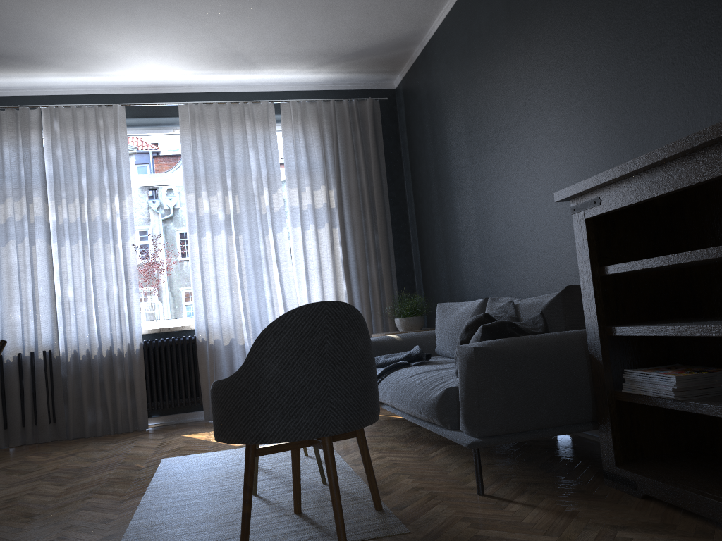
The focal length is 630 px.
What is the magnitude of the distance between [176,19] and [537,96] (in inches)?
104

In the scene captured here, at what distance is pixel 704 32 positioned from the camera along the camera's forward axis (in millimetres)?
2309

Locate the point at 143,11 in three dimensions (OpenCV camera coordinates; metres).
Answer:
(-1.50, -1.86, 4.32)

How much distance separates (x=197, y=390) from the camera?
5492 mm

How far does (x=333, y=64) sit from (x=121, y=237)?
2365 mm

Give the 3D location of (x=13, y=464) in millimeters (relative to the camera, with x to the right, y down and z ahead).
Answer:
(-2342, 1240, 4208)

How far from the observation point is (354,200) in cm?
572

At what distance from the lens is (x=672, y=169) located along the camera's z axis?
193 cm

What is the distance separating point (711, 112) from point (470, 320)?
129 cm

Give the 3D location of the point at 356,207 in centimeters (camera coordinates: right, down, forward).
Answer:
(-4, -67, 571)

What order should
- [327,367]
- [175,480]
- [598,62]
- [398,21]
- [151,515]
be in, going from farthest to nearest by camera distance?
1. [398,21]
2. [175,480]
3. [598,62]
4. [151,515]
5. [327,367]

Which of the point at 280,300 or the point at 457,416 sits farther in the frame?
the point at 280,300

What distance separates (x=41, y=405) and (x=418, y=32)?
4.28 m

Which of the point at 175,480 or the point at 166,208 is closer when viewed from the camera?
the point at 175,480

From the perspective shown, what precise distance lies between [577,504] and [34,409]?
4.44m

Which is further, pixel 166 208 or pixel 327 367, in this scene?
pixel 166 208

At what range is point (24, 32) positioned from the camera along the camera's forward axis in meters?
4.43

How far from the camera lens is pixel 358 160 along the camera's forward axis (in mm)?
5786

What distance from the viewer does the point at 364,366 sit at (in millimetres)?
2233

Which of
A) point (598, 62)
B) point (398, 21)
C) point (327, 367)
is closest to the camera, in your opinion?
point (327, 367)

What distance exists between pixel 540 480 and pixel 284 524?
41.9 inches

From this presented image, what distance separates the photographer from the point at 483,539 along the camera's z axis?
6.55ft

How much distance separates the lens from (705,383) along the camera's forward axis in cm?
204
